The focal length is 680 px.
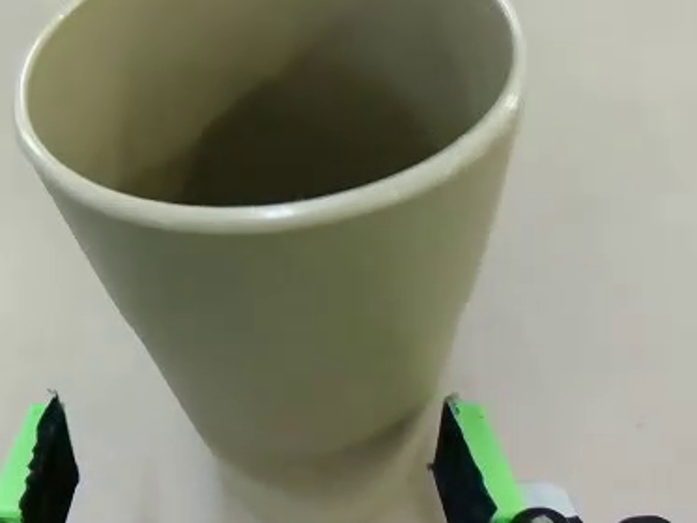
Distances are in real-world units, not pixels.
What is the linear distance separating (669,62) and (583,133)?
0.329ft

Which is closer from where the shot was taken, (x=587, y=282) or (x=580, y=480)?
(x=580, y=480)

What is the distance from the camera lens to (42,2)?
43.8cm

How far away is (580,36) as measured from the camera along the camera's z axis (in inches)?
15.01

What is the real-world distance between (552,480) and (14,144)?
1.019 feet

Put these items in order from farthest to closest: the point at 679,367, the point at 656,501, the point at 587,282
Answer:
1. the point at 587,282
2. the point at 679,367
3. the point at 656,501

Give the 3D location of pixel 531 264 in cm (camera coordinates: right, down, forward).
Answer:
(7.6, 0.2, 27.5)

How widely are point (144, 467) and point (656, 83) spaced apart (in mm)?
328

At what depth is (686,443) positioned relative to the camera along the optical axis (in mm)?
221

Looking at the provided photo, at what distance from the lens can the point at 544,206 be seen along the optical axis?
29.5 centimetres

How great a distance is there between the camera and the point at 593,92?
346mm

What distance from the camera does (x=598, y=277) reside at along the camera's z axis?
26.9 cm

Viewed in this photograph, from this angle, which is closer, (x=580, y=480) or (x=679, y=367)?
(x=580, y=480)

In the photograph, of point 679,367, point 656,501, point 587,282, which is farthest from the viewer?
point 587,282

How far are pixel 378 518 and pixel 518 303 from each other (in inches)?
4.01

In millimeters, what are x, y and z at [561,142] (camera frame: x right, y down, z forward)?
(106, -57, 321)

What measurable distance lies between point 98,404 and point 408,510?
0.390ft

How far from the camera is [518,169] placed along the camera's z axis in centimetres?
31.0

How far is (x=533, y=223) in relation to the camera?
0.289 m

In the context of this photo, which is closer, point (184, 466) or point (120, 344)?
point (184, 466)

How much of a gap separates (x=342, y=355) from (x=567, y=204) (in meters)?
0.210

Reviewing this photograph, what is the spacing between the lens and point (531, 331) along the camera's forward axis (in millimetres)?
255

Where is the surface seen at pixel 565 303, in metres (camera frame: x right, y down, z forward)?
(0.087, 0.017, 0.262)
